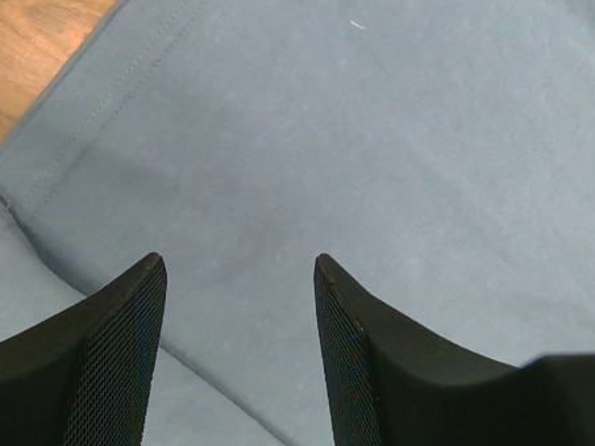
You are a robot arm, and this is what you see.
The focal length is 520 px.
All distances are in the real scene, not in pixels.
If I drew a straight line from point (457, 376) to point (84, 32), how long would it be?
about 18.6 cm
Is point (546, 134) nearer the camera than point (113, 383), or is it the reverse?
point (113, 383)
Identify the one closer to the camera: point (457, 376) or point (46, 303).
point (457, 376)
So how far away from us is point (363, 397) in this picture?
about 8.0 cm
